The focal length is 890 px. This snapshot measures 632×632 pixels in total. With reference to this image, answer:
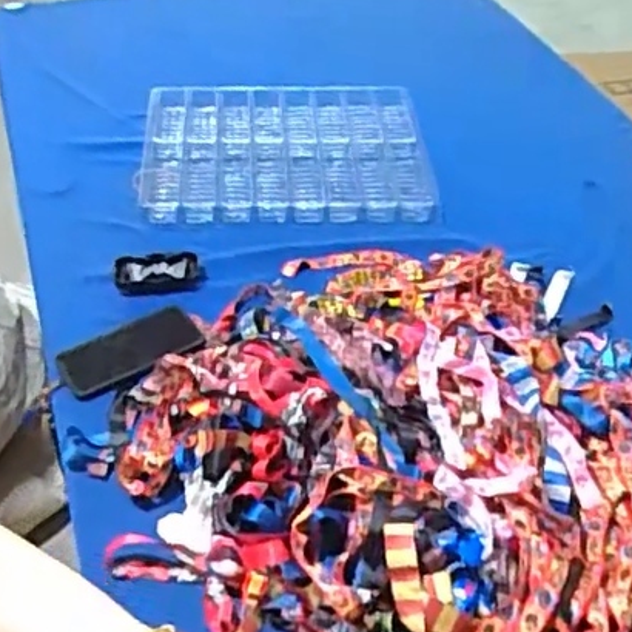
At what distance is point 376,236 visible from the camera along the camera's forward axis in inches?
50.16

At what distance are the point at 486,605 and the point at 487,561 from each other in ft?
0.117

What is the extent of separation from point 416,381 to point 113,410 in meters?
0.339

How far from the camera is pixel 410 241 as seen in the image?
4.150ft

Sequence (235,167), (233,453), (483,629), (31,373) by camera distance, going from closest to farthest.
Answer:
(483,629) < (233,453) < (235,167) < (31,373)

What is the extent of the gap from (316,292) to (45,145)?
1.928ft

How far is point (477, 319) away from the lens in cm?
104.8

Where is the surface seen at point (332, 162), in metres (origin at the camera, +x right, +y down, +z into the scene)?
(0.025, -0.242, 1.395)

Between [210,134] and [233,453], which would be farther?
[210,134]

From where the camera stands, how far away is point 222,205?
4.091ft

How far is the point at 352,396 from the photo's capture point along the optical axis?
0.944 m

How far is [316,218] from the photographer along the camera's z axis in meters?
1.280

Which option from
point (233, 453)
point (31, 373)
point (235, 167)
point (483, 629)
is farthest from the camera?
point (31, 373)

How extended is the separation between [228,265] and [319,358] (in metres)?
0.258

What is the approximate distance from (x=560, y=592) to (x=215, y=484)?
33.0 centimetres

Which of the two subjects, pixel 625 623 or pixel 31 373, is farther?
pixel 31 373

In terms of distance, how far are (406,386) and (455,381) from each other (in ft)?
0.173

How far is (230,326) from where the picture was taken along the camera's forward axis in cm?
108.3

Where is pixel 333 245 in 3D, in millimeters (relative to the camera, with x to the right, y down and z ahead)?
(24, -98, 1237)

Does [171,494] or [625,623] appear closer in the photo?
[625,623]

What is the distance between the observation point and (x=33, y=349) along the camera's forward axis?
62.14 inches

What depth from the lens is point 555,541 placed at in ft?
2.709

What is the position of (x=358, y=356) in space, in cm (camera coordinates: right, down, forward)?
(4.6, 4.4, 99.1)
